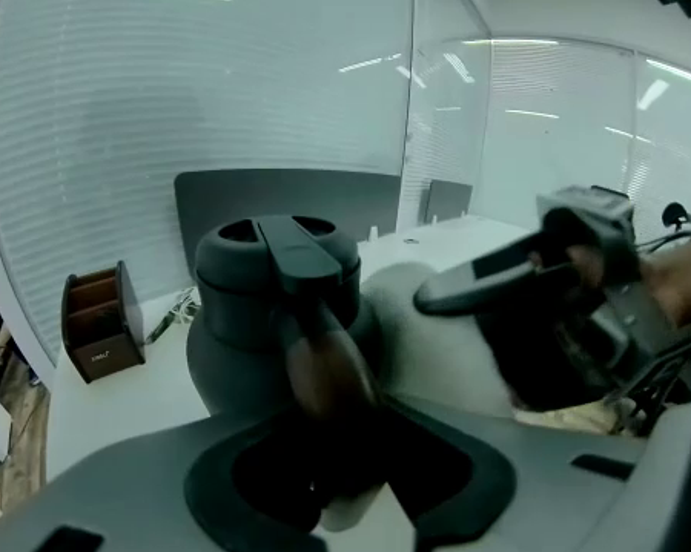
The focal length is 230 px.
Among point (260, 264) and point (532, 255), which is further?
point (532, 255)

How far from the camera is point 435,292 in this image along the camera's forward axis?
143mm

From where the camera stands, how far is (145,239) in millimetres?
396

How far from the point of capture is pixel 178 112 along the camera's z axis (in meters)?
0.36

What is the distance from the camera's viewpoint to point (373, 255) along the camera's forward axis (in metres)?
0.75

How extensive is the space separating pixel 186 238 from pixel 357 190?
53.9 centimetres

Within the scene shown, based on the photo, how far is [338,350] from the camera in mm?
80

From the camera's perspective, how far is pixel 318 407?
0.07 m

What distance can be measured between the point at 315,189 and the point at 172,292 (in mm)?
455

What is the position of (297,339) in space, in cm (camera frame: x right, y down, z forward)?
(-1.8, 2.4, 8.3)

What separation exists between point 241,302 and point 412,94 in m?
1.11

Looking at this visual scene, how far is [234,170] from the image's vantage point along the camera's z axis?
45.5 cm

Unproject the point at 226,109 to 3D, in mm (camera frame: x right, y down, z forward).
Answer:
(-265, -375, 423)

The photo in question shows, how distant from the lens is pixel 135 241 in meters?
0.38

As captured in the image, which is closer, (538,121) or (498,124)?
(538,121)

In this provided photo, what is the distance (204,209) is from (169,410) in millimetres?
383

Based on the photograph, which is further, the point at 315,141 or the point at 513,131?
the point at 513,131
